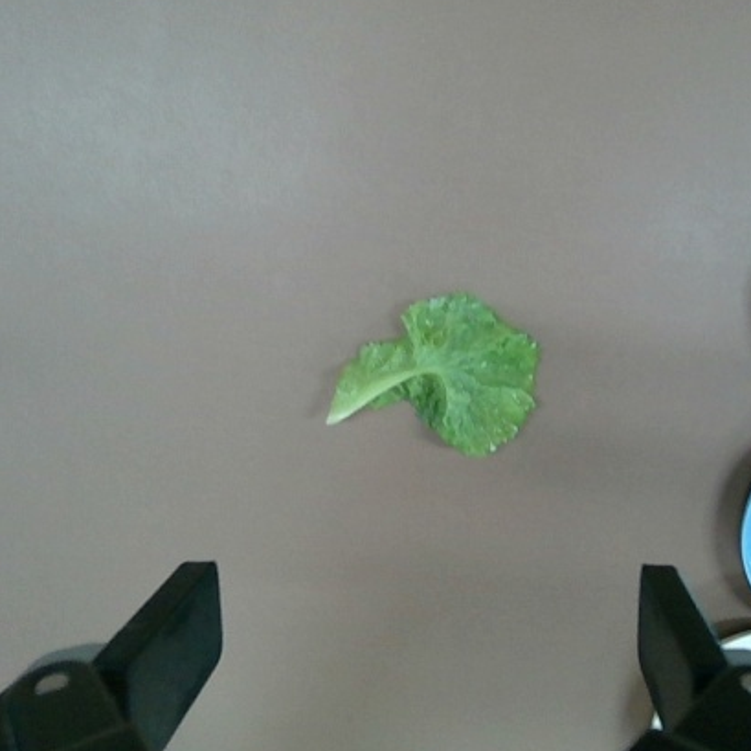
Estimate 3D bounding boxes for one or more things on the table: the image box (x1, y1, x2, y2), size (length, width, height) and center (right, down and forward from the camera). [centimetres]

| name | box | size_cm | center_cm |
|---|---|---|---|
| green lettuce leaf | [327, 294, 540, 457] | [15.1, 12.1, 2.2] | [5.3, -0.5, 56.9] |

